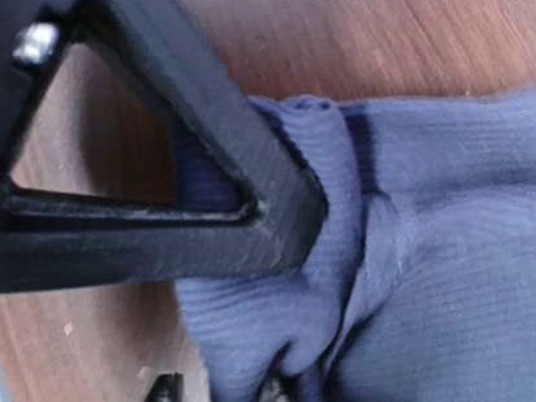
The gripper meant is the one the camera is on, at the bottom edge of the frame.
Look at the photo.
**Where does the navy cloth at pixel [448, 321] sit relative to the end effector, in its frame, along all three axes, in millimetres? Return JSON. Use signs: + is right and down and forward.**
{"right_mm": 45, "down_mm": -27, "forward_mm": -7}

